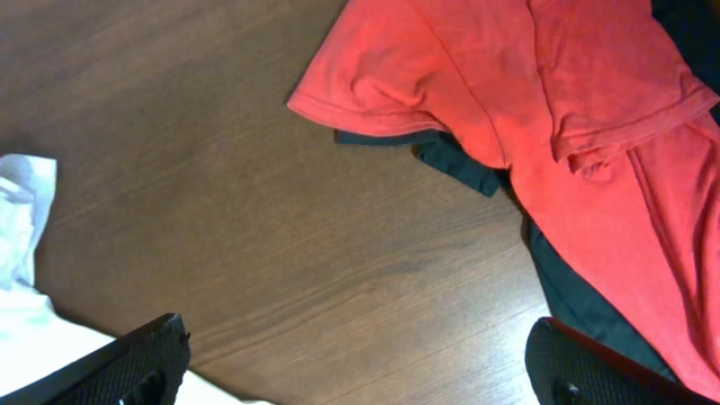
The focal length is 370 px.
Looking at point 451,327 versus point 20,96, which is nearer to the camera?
point 451,327

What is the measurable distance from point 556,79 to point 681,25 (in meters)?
0.130

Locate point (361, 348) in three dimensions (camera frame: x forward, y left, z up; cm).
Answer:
(32.2, -0.4, -13.0)

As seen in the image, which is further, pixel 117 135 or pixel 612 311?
pixel 117 135

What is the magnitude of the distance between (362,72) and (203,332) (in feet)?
0.907

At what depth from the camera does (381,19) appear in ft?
1.120

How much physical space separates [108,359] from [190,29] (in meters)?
0.367

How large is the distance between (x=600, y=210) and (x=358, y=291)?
228mm

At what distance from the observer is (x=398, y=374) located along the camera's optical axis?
32.0 cm

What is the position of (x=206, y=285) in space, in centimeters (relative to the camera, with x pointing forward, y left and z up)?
(32.9, 13.6, -7.6)

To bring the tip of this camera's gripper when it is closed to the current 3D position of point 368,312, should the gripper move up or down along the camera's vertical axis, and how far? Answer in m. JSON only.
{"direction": "down", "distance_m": 0.064}

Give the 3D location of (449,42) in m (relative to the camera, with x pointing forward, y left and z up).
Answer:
(0.337, -0.086, 0.148)

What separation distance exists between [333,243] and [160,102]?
21.4 cm

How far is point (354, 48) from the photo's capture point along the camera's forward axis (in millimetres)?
340

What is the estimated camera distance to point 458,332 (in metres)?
0.323

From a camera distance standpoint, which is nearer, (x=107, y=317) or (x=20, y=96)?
(x=107, y=317)

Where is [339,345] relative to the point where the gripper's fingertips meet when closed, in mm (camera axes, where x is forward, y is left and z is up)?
(228, 15, -93)

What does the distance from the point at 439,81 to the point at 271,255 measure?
0.218 meters

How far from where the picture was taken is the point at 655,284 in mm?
319

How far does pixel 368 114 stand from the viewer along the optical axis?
13.19 inches

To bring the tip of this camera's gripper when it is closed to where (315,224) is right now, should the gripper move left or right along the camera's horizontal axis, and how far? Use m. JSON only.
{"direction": "left", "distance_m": 0.037}

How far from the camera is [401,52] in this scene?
33.8 centimetres

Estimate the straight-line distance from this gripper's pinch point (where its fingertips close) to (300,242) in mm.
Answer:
243

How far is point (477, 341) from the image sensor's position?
322mm

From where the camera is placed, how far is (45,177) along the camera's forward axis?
1.086ft
